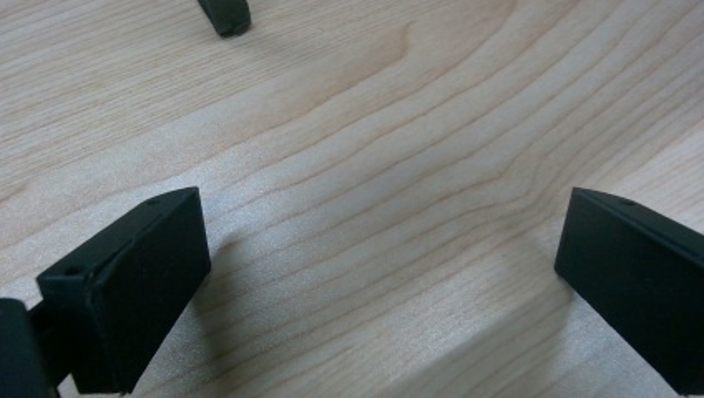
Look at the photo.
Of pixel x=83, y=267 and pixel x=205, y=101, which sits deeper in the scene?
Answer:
Pixel x=205, y=101
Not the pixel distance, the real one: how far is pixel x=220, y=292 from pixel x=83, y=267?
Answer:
7.1 centimeters
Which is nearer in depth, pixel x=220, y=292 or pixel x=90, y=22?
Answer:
Pixel x=220, y=292
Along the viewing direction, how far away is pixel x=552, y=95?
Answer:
16.0 centimeters
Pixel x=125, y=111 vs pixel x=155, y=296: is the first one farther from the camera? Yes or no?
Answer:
Yes
